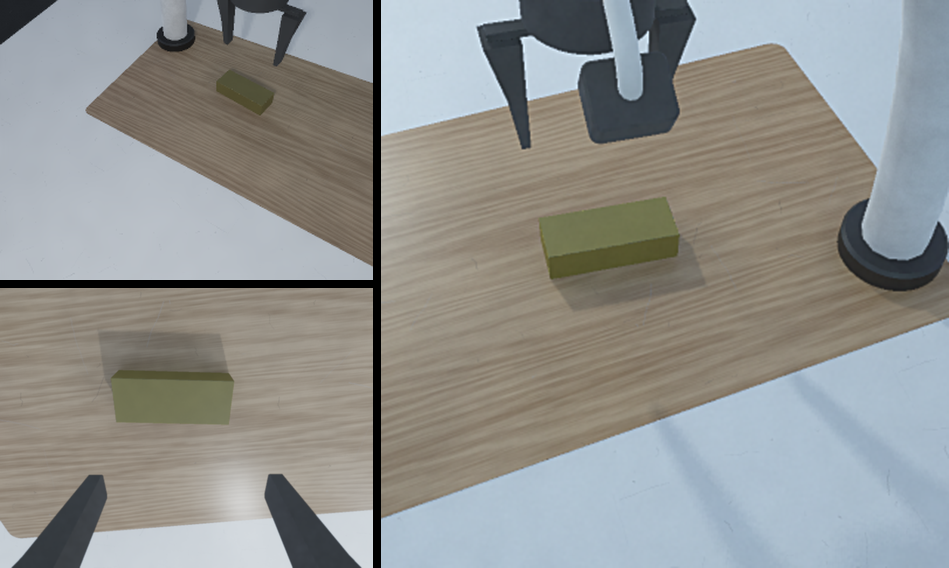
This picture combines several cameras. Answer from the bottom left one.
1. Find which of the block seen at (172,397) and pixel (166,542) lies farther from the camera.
pixel (166,542)
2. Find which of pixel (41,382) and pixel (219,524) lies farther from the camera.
pixel (219,524)
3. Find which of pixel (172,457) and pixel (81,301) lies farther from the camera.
pixel (172,457)
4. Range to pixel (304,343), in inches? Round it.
8
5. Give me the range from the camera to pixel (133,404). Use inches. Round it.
8
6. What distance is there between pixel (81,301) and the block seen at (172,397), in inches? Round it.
4
